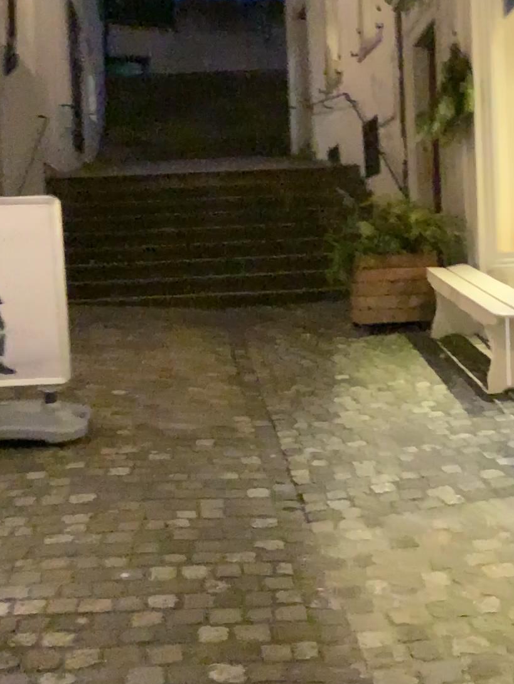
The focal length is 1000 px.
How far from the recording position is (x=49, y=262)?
4.63 meters

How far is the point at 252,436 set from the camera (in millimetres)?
4664

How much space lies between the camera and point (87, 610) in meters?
2.86

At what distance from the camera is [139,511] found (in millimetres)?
3673

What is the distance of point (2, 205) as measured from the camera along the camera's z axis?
4551mm

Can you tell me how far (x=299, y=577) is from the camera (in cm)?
310

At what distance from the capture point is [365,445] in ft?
14.4
